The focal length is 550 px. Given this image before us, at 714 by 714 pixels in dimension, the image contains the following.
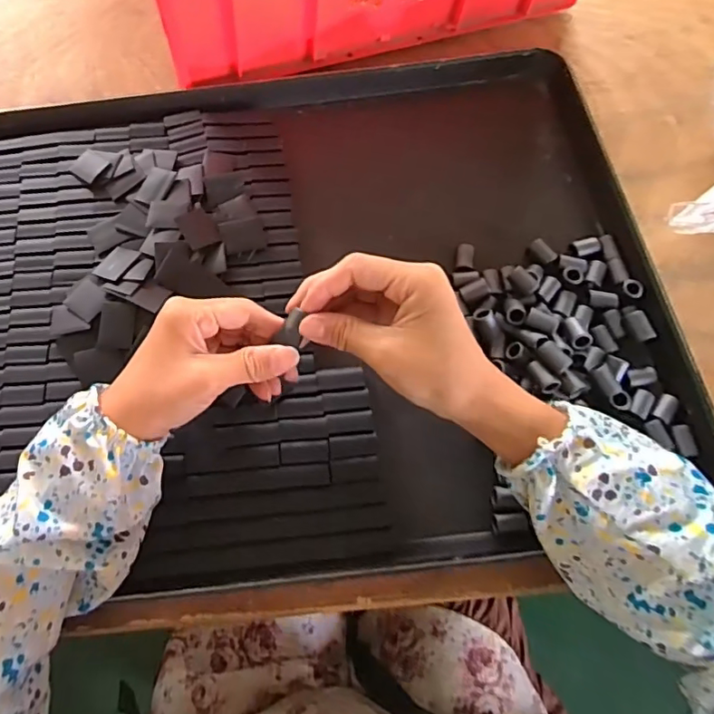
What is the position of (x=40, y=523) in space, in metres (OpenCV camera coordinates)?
(-0.172, 0.088, 0.285)

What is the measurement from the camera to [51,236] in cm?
40.1

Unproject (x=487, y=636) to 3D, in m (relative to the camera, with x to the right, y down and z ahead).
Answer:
(0.105, 0.238, 0.553)

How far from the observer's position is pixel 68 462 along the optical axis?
0.29m

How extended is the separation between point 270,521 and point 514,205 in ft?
1.02

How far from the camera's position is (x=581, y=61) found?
516mm

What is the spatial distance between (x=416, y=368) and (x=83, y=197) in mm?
308

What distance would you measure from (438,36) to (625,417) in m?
0.36

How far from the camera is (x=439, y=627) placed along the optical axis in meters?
0.55

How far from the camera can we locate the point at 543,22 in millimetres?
525

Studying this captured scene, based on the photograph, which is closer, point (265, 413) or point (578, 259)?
point (265, 413)

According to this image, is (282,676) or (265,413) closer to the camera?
(265,413)

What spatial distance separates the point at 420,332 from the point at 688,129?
354mm

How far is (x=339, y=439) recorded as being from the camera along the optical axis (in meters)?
0.39

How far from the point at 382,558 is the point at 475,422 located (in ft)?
0.39

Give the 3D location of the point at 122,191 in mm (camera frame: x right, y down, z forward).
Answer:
(-195, -138, 415)

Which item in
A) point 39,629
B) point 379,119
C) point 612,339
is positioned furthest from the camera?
point 379,119

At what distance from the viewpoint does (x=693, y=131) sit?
49.7 centimetres

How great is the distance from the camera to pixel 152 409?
300 mm

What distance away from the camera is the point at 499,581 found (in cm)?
41.3

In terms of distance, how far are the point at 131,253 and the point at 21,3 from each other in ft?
1.15

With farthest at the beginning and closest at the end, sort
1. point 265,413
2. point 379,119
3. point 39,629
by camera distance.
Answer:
1. point 379,119
2. point 265,413
3. point 39,629

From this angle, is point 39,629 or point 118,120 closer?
point 39,629
